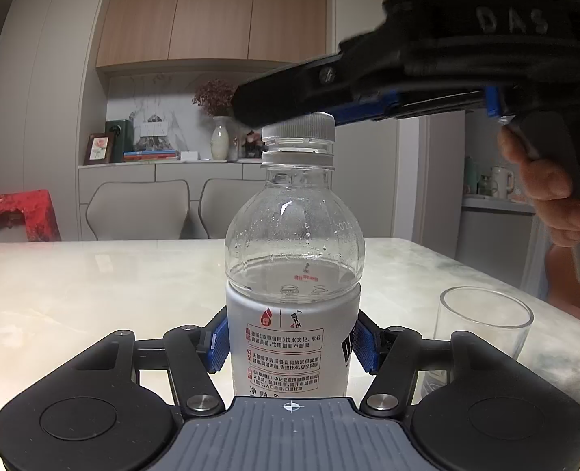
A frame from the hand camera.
<question>please estimate depth for the marble table near (x=89, y=301)
Use millimetres. Leave out the unit.</question>
<answer>329</answer>
<question>Okay, how far behind the point at (x=178, y=387) does the point at (x=107, y=215) sit? Use millimetres. Leave out the unit.</question>
<answer>1009</answer>
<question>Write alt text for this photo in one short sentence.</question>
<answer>A black gripper holds a clear bottle with a white label on a pale table, with a hand at the right and chairs behind.</answer>
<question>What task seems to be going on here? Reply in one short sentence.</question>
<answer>A black gripper seems to be grasping a bottle on a table.</answer>
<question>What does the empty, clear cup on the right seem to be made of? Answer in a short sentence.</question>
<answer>It seems to be made of clear glass.</answer>
